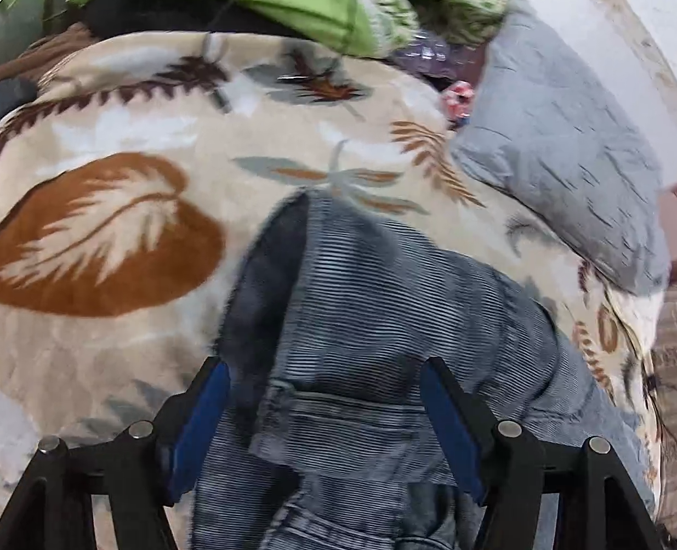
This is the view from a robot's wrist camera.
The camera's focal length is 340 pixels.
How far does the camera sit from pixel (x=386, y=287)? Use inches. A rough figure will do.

5 in.

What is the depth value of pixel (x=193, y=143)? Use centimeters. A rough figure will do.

22 cm.

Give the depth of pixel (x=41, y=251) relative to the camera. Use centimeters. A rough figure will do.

13 cm.

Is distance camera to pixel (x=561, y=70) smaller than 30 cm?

No.

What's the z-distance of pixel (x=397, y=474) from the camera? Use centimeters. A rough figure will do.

13 cm.

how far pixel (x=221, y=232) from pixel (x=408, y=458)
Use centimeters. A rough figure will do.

16 cm.

